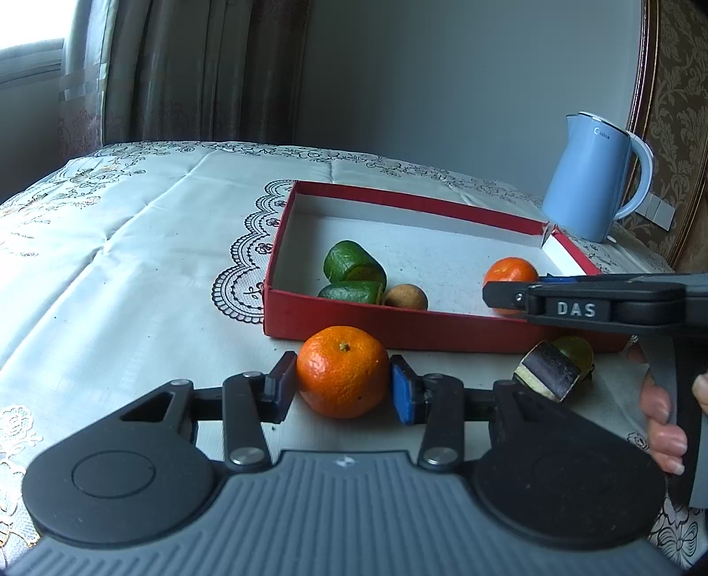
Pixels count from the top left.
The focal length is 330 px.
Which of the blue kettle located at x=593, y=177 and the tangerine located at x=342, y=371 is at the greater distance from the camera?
blue kettle

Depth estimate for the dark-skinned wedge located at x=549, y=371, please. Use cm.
15.6

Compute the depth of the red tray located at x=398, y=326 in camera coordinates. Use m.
0.178

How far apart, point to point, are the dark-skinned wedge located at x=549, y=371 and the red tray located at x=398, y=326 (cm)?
9.3

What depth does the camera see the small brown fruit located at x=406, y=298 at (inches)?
7.8

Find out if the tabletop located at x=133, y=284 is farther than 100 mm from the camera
yep

